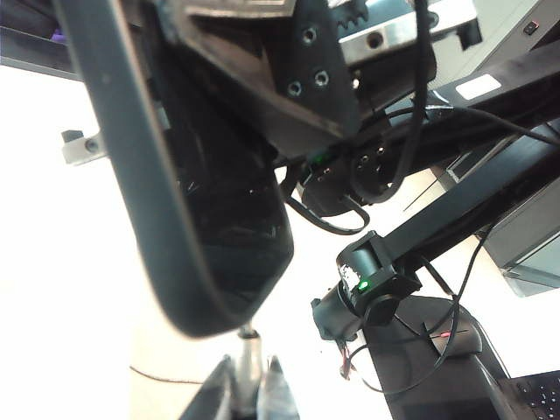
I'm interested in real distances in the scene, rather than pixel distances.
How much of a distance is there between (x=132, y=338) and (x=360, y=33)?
331mm

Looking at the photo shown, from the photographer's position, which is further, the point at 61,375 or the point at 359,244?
the point at 359,244

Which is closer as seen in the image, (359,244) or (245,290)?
(245,290)

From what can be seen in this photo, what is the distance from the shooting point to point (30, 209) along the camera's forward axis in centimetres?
39.6

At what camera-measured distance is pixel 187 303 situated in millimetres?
68

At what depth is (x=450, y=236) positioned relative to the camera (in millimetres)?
397

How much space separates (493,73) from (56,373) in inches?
15.81

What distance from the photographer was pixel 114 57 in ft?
0.198

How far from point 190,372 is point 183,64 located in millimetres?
346

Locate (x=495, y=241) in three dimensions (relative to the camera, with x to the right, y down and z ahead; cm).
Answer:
(161.1, 23.3, 309.0)

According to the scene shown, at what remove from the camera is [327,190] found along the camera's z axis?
10.23 inches

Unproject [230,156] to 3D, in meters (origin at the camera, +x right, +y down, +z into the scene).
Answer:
(-0.016, -0.015, 0.110)

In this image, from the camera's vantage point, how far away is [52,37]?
1.932ft

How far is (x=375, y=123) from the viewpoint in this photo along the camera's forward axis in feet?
0.781

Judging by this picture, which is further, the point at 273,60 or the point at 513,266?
the point at 513,266

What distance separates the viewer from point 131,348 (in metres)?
0.359

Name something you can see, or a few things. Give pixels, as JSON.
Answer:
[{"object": "flat black glossy phone", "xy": [211, 220]}]

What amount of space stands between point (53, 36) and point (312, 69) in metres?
0.620
